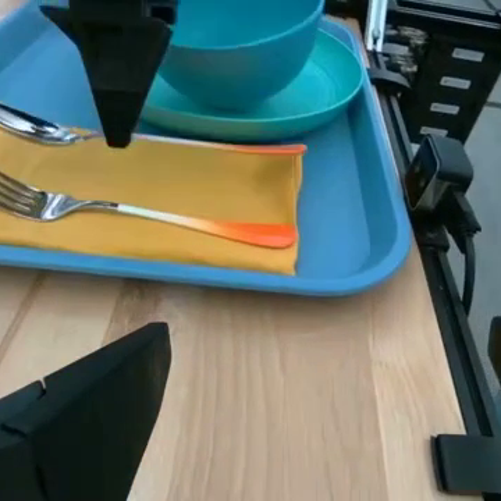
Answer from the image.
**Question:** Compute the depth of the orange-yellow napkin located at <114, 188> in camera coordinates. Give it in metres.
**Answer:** That's 0.299 m.

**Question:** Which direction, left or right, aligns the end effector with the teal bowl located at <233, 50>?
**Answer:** The teal bowl located at <233, 50>? left.

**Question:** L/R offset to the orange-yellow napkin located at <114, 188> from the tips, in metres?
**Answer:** From here, 0.124 m left.

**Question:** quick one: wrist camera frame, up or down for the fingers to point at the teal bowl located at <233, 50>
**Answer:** Shift up.

